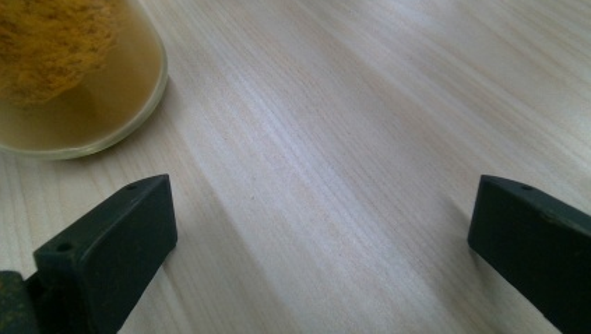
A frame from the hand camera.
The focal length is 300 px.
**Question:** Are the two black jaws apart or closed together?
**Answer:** apart

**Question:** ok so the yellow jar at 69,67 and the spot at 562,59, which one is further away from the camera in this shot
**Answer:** The spot at 562,59 sits farther back.

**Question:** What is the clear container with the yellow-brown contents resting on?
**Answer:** a pale wood-grain surface

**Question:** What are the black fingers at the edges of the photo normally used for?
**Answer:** gripping and holding objects

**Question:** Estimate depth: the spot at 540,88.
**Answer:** That's 6.7 cm.

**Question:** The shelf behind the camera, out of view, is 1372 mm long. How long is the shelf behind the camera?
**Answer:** The shelf is 1372 mm long.

